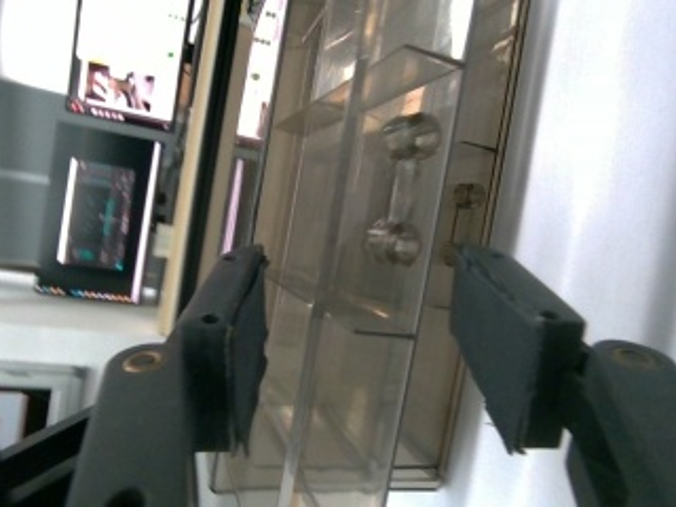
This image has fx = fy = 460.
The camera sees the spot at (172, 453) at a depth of 5.2cm.
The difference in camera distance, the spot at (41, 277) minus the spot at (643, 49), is 142.9cm.
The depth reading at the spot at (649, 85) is 14.9cm.
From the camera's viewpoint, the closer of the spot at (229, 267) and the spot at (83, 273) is the spot at (229, 267).
